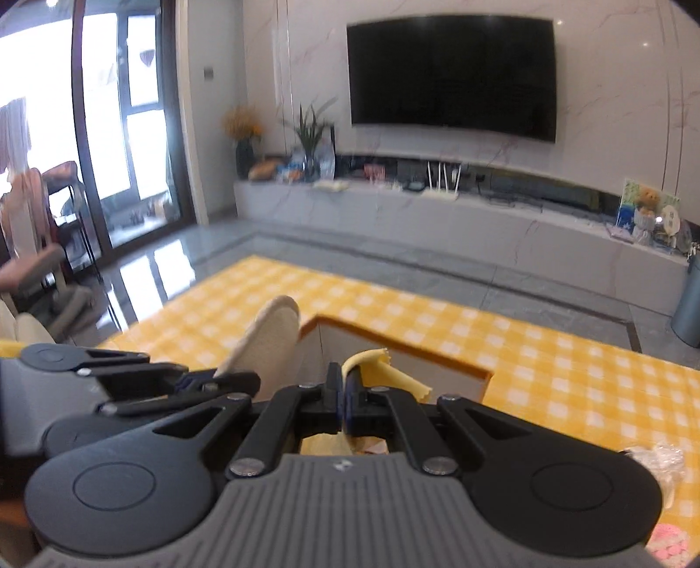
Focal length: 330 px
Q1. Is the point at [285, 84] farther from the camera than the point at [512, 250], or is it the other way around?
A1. the point at [285, 84]

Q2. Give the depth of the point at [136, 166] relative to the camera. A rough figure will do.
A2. 2.2 m

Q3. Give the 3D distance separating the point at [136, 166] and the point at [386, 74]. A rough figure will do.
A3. 2.1 m

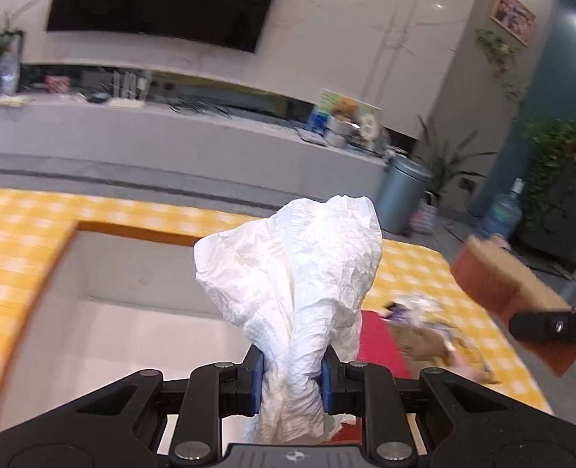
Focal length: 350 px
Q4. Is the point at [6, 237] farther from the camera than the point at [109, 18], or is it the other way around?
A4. the point at [109, 18]

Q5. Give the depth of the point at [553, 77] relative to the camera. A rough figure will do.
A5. 2.0 m

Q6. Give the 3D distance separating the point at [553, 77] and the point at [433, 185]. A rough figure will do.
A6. 1.6 m

